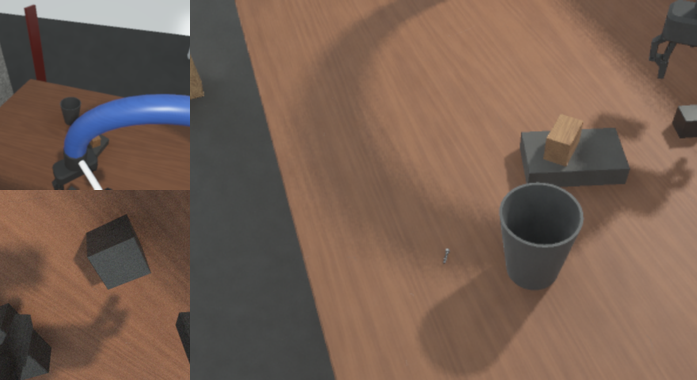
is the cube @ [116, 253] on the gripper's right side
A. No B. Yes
B. Yes
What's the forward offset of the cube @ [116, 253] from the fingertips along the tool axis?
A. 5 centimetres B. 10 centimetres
A. 5 centimetres
